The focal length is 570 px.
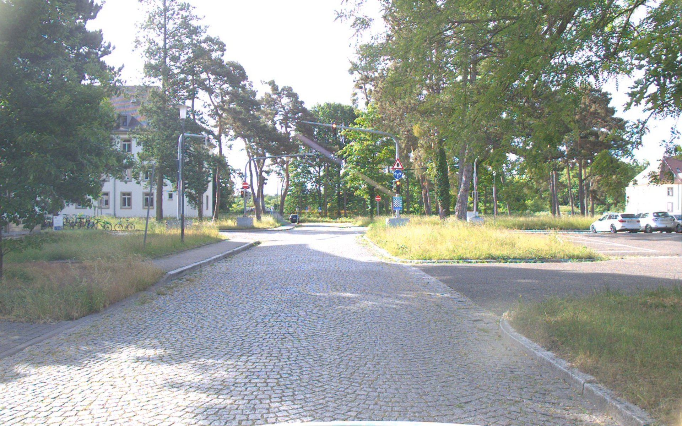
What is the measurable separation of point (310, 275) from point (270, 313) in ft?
16.8

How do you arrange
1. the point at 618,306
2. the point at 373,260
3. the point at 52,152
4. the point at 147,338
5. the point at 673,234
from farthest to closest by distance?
1. the point at 673,234
2. the point at 373,260
3. the point at 52,152
4. the point at 618,306
5. the point at 147,338

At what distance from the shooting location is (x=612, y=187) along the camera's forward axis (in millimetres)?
9244

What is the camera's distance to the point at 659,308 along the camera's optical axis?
787 cm

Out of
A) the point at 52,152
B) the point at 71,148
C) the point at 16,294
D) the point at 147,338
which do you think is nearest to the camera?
the point at 147,338

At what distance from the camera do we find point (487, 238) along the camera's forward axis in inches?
818

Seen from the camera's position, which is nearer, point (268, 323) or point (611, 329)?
point (611, 329)

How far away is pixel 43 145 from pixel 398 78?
6.78 m

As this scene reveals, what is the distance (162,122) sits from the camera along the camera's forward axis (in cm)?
5078

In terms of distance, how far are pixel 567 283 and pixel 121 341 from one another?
29.8ft

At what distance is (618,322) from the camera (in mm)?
6589

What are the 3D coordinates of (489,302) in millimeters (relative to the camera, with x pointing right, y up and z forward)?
(2564, -1584, 10296)

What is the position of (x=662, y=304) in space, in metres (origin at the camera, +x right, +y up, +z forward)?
(4.43, -1.27, 8.04)

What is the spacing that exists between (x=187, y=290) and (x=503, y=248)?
39.3 ft

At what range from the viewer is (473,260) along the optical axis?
18.5 metres

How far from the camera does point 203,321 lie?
8.11 m

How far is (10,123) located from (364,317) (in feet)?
25.1

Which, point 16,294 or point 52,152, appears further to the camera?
point 52,152

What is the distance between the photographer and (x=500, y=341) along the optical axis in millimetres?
7163

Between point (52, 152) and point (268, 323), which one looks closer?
point (268, 323)

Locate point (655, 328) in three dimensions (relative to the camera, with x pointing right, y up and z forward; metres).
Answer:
(3.38, -1.24, 6.27)

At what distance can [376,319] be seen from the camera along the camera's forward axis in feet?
27.2

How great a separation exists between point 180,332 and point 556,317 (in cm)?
493
